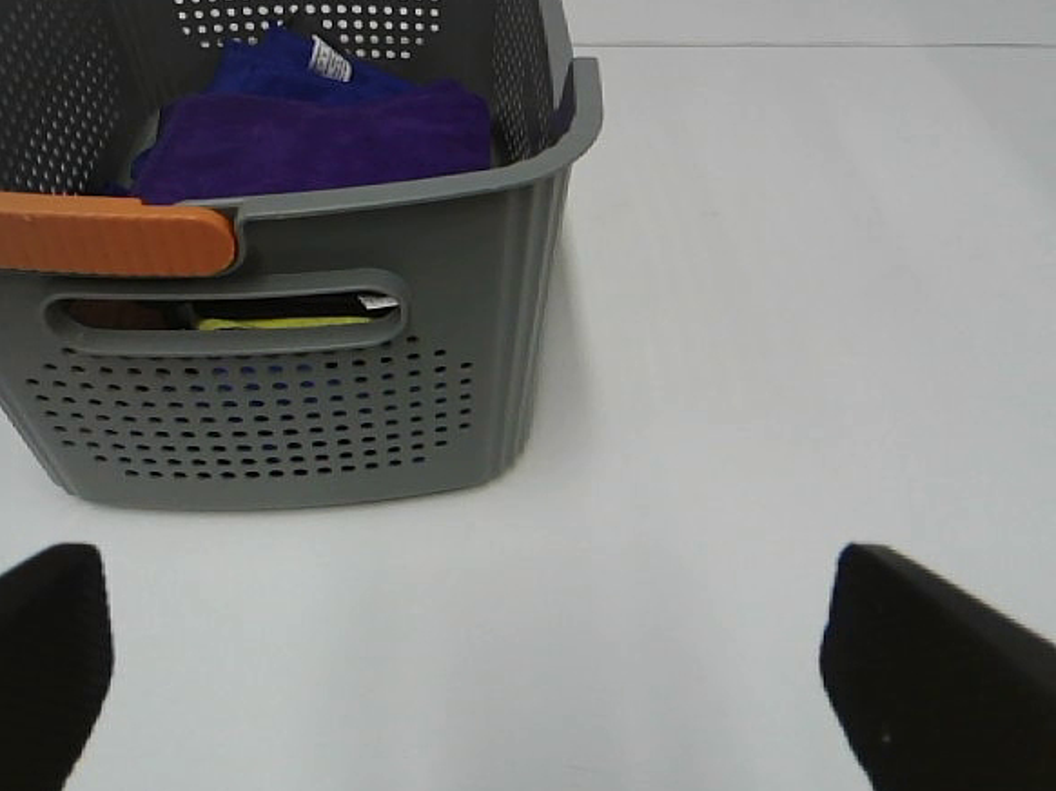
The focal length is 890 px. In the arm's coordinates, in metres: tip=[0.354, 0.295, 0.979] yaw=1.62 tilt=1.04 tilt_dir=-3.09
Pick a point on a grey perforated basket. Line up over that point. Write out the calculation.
Grey perforated basket: pixel (296, 363)
Spot straight below the gripper: below the image
Gap right in the image ≈ -0.060 m
Gap up in the image ≈ 0.154 m
Image right, in the arm's axes = (cos(yaw), sin(yaw)) = (cos(1.62), sin(1.62)) = (-0.049, 0.999)
Image up, in the arm's axes = (-sin(yaw), cos(yaw)) = (-0.999, -0.049)
Move = gap right · image right + gap up · image up = -0.060 · (-0.049, 0.999) + 0.154 · (-0.999, -0.049) = (-0.151, -0.067) m
Goal = tip + move = (0.354, 0.295) + (-0.151, -0.067) = (0.203, 0.228) m
Length of the move = √((-0.151)² + (-0.067)²) = 0.165 m
Lined up to begin with (within 0.02 m)? 0.165 ≥ 0.02, so no
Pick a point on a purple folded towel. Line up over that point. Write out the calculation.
Purple folded towel: pixel (322, 136)
Spot straight below the gripper: below the image
Gap right in the image ≈ -0.074 m
Gap up in the image ≈ 0.334 m
Image right, in the arm's axes = (cos(yaw), sin(yaw)) = (cos(1.62), sin(1.62)) = (-0.049, 0.999)
Image up, in the arm's axes = (-sin(yaw), cos(yaw)) = (-0.999, -0.049)
Move = gap right · image right + gap up · image up = -0.074 · (-0.049, 0.999) + 0.334 · (-0.999, -0.049) = (-0.330, -0.090) m
Goal = tip + move = (0.354, 0.295) + (-0.330, -0.090) = (0.024, 0.205) m
Length of the move = √((-0.330)² + (-0.090)²) = 0.342 m
Lined up to begin with (within 0.02 m)? 0.342 ≥ 0.02, so no
